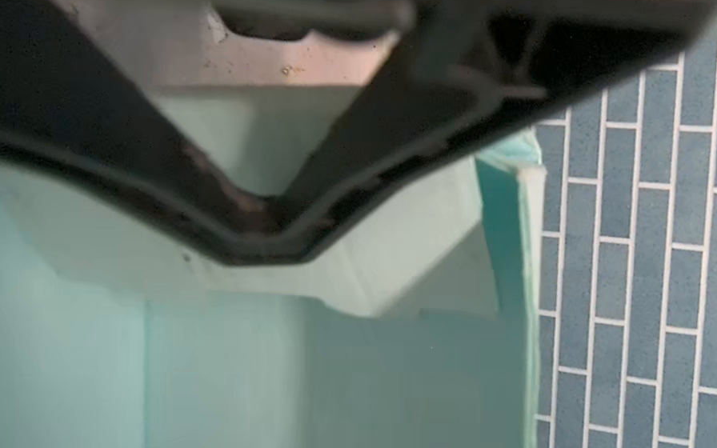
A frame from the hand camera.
In camera coordinates, point (x=622, y=258) has a depth of 57.5 cm.
The distance between the lens and point (x=558, y=342) is 62.9 cm.
Behind point (x=99, y=338), at a greater camera distance, sits point (x=629, y=174), by 38.8 cm.
Point (x=45, y=270) is at a depth of 15.2 cm.
The depth of point (x=662, y=190) is 54.2 cm.
Point (x=568, y=246) appears at a camera distance of 60.6 cm.
